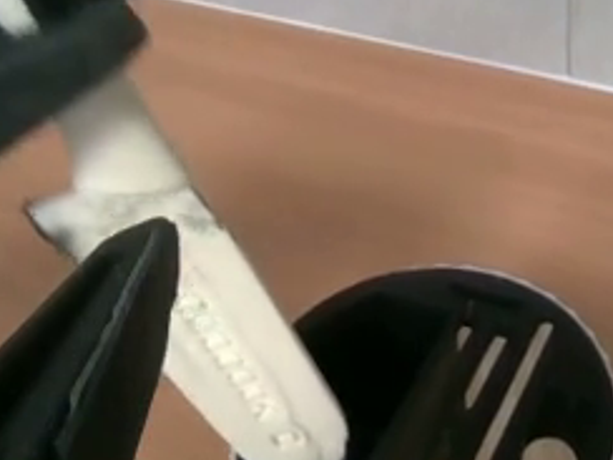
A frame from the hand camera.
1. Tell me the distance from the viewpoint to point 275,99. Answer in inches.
Looks like 30.4in.
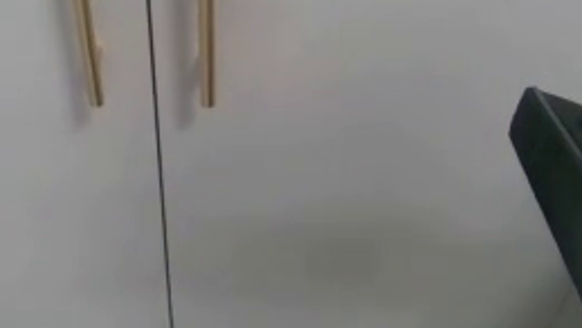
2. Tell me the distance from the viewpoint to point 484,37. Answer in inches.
Looks like 19.2in.
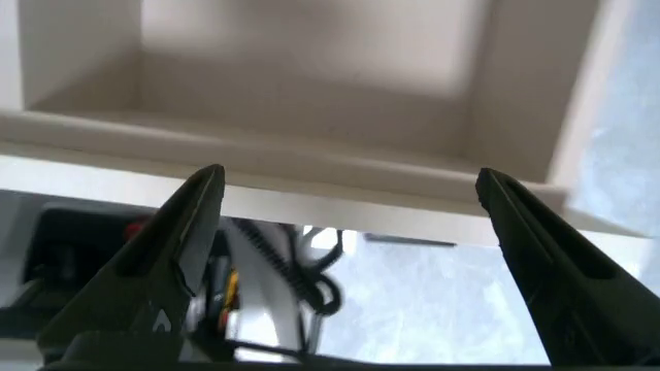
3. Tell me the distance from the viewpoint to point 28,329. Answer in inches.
Looks like 11.5in.
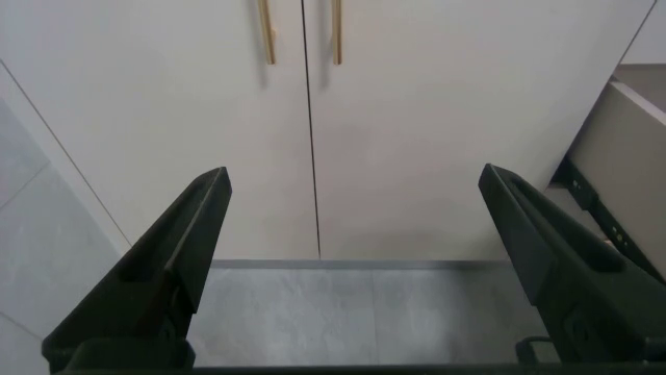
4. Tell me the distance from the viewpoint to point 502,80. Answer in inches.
Looks like 16.1in.
